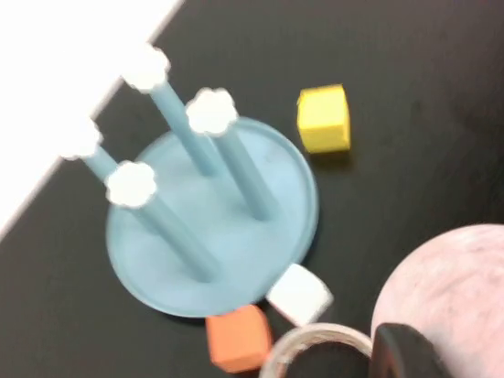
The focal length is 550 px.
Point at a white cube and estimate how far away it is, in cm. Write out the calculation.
Location: (298, 295)
Edges: (279, 278), (321, 314)
Size in pixels = sqrt((321 - 279)**2 + (314 - 278)**2) = 55 px
Real size ~ 3.9 cm
Distance = focal length * real size / size in pixels = 550 * 3.9 / 55 = 39.0 cm
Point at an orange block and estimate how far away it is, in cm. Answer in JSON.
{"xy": [239, 338], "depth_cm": 39.0}
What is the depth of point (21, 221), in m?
0.553
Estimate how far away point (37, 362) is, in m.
0.457
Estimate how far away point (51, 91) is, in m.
0.547
